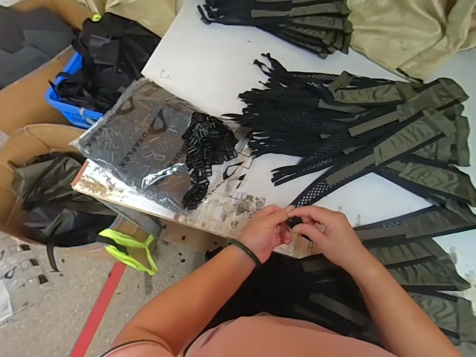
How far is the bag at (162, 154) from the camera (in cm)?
62.8
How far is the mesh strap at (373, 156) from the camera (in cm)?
60.7
